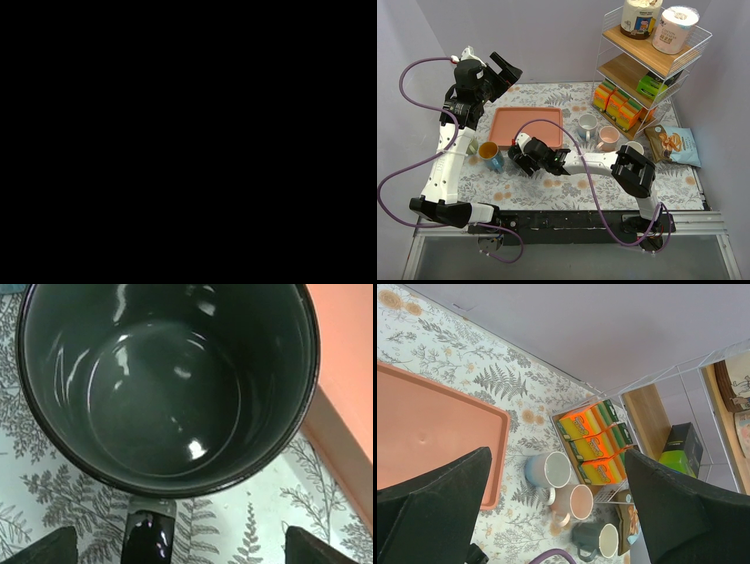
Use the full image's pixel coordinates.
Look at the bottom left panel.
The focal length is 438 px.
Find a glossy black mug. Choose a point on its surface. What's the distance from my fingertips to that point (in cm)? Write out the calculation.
Where the fingertips would meet: pixel (179, 538), depth ≈ 14.9 cm
Glossy black mug: pixel (167, 349), depth ≈ 19.6 cm
Ahead = object depth − fingertip depth = 19.6 − 14.9 = 4.7 cm
Right of the fingertips ≈ -0.6 cm
Down from the fingertips ≈ -7.8 cm
Distance = √(ahead² + right² + down²) = √(4.7² + (-0.6)² + (-7.8)²) = 9.1 cm
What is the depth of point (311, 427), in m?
0.211
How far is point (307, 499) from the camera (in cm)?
21.8
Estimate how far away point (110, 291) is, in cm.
15.7
